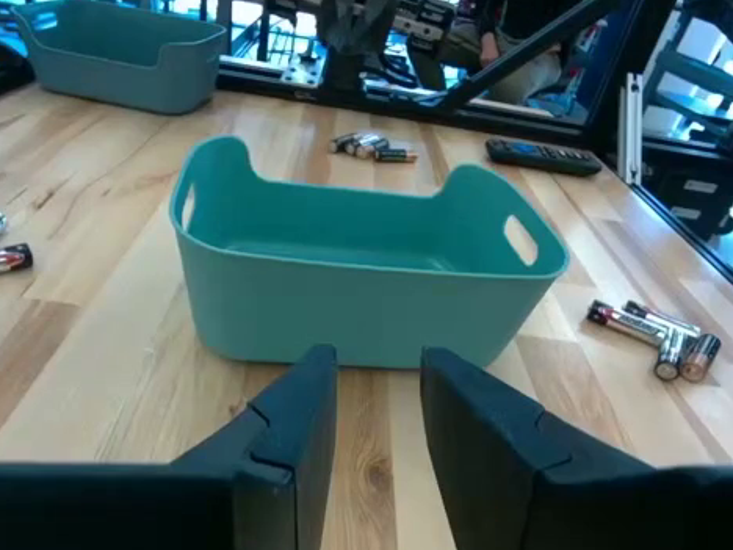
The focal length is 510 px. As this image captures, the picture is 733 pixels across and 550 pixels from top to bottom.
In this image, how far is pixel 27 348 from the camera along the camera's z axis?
0.791 ft

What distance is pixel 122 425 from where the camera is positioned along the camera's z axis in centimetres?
21.8

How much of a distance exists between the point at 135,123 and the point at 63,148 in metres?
0.09

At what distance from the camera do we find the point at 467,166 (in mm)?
349

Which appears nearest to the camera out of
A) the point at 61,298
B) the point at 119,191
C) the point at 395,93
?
the point at 61,298

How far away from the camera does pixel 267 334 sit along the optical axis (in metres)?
0.24

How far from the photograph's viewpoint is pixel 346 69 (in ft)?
2.17

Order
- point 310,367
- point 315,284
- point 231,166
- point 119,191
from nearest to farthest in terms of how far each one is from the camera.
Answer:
point 310,367, point 315,284, point 231,166, point 119,191

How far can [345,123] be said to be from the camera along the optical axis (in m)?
0.62

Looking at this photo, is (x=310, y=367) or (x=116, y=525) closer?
(x=116, y=525)

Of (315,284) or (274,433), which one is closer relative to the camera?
(274,433)

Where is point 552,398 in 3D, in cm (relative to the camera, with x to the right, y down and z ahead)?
(10.3, 6.9, 28.8)

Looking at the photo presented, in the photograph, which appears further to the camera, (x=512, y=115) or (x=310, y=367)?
(x=512, y=115)

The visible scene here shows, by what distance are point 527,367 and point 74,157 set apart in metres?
0.38

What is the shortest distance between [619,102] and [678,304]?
0.50 m

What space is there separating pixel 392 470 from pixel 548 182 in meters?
0.43

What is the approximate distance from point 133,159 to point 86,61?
18.8cm

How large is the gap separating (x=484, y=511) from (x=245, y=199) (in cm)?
28.6

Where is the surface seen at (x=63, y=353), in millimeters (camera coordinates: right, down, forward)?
(-152, 39, 243)

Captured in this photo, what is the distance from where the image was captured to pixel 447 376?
0.09m

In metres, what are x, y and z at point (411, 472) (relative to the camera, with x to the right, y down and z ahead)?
(0.020, 0.090, 0.230)

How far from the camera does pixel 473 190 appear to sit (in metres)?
0.35

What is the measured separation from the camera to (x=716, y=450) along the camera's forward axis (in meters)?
0.28
